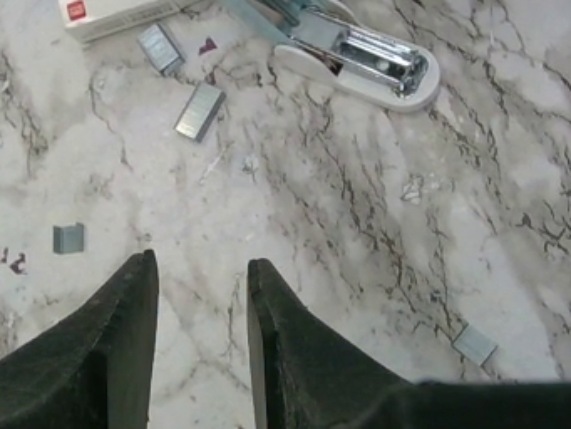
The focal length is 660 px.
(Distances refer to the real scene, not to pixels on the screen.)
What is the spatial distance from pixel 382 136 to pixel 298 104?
3.9 cm

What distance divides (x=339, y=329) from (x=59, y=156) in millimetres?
156

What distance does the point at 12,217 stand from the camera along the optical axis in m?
0.309

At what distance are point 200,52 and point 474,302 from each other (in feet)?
0.531

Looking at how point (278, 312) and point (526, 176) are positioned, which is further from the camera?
point (526, 176)

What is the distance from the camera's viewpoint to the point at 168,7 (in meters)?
0.303

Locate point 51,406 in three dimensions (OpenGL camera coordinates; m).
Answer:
(-0.025, -0.020, -0.069)

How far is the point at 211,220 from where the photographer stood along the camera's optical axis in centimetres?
28.4

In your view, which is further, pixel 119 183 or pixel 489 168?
pixel 119 183

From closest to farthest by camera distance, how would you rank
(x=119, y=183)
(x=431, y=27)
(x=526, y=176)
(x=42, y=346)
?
(x=42, y=346)
(x=526, y=176)
(x=431, y=27)
(x=119, y=183)

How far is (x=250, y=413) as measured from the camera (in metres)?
0.263

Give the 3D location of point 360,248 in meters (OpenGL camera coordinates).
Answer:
(0.029, -0.014, -0.266)

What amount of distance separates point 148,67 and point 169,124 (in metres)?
0.033

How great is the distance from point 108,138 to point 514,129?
0.584 feet

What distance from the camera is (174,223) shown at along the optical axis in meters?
0.288

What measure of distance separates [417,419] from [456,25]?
0.265m

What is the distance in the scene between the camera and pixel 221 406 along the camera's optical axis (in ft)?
0.875

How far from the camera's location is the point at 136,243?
290mm

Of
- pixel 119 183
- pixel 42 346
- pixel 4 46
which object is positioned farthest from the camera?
pixel 4 46

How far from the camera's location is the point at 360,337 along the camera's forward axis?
0.260m

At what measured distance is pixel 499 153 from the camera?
0.261 metres

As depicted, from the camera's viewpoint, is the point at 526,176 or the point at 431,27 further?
the point at 431,27

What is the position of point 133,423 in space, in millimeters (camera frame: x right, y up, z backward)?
(-27, -37, -116)
